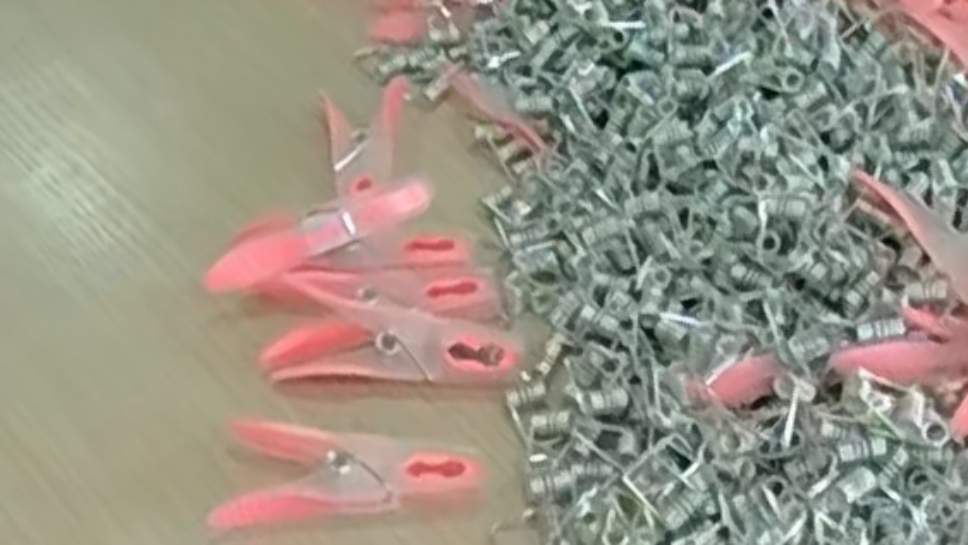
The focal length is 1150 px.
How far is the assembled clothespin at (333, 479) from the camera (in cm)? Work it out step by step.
Endpoints: (208, 524), (480, 463)
Actual size ~ 8.3 cm
Size in the image = sqrt((480 - 208)**2 + (524 - 463)**2) = 279 px
Depth = focal length * actual size / size in the image = 1150 * 8.3 / 279 = 34.2 cm
